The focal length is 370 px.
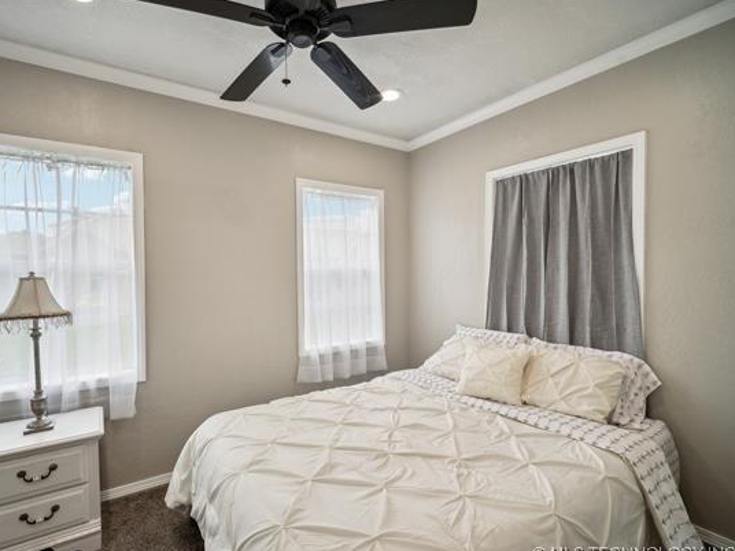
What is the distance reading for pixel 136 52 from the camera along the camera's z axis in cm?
219

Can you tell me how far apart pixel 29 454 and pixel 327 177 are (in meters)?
2.75

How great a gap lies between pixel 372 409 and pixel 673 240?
6.53 feet

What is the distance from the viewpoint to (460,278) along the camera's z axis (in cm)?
345

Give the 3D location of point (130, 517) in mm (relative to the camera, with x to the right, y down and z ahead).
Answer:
(-1448, 1478, 2157)

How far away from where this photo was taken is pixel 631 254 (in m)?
2.38

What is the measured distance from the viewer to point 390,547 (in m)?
1.12

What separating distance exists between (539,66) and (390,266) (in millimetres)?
2043

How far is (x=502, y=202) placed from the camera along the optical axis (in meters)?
3.10

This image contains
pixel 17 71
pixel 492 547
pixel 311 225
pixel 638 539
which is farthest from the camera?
pixel 311 225

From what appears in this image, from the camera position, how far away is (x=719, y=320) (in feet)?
6.84

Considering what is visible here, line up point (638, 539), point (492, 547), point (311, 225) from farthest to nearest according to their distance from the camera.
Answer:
point (311, 225) > point (638, 539) > point (492, 547)

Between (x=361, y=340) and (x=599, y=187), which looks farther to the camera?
(x=361, y=340)

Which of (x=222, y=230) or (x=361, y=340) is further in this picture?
(x=361, y=340)

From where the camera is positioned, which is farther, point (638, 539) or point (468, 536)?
point (638, 539)

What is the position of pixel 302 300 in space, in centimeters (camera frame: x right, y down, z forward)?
(-57, 22, 317)

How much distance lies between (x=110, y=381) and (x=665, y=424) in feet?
11.0

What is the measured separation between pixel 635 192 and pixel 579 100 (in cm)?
75

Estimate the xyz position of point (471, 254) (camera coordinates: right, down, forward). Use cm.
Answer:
(91, -19, 336)

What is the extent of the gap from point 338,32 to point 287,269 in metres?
1.95

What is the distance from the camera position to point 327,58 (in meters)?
1.65

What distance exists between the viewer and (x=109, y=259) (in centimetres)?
231

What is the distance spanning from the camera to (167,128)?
2.56 metres
